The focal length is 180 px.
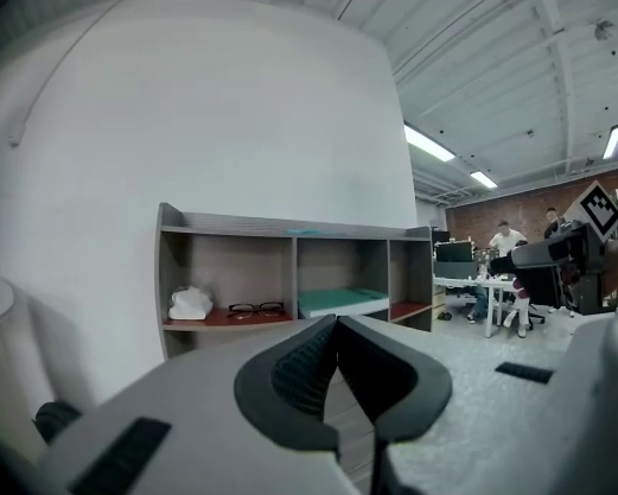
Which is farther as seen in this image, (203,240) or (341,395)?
(341,395)

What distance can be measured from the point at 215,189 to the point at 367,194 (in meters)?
0.54

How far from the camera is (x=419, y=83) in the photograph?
3.749 ft

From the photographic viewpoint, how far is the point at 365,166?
26.42 inches

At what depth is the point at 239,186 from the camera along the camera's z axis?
1.671 ft

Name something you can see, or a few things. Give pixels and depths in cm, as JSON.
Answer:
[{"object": "teal book", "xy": [341, 303], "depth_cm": 44.9}]

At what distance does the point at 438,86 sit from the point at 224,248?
7.535ft

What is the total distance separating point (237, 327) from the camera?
0.39 metres

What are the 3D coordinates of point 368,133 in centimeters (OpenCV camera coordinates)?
(25.9, -51.4, 68.3)

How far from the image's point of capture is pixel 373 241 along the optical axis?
1.966 ft

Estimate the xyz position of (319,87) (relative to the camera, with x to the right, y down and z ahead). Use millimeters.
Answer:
(27, -692, 603)

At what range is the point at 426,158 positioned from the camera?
2495 millimetres

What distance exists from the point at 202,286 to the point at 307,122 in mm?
656

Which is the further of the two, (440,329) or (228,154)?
(440,329)

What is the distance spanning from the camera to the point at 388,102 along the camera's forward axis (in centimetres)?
75.3

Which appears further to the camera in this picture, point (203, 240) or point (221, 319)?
point (203, 240)

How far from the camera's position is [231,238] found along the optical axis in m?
0.50

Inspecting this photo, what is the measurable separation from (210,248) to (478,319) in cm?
347.1
